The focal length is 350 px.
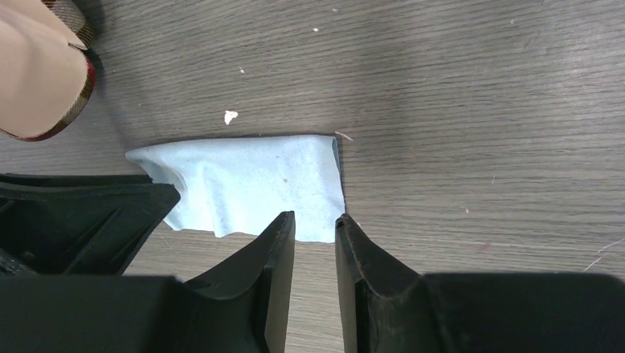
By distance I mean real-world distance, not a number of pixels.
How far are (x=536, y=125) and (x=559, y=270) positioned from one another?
0.07 metres

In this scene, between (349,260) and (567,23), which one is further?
(567,23)

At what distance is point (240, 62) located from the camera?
6.93 inches

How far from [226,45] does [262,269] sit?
129 millimetres

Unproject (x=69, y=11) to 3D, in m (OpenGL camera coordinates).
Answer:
(-0.115, 0.078, -0.166)

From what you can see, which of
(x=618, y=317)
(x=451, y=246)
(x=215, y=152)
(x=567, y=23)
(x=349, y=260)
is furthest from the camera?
(x=215, y=152)

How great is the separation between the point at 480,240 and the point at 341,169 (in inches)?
3.07

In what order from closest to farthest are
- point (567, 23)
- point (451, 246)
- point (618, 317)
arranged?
point (618, 317) → point (567, 23) → point (451, 246)

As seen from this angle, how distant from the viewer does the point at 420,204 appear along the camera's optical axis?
17.4cm

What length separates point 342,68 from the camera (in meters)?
0.16

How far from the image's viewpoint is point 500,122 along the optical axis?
0.474ft

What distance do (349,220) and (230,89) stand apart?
0.10 meters

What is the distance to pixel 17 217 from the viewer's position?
0.15 meters

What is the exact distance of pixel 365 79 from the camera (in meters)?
0.16

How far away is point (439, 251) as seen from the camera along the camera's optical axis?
0.18 metres

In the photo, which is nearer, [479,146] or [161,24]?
[479,146]

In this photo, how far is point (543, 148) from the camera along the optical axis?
143 mm

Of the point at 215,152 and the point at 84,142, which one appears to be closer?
the point at 215,152

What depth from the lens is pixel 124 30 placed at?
0.19m

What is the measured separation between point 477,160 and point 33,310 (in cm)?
15.9

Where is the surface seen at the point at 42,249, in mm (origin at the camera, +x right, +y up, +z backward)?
(-126, -34, -164)

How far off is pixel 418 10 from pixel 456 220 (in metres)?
0.10

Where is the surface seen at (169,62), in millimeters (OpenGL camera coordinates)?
(-78, 63, -191)
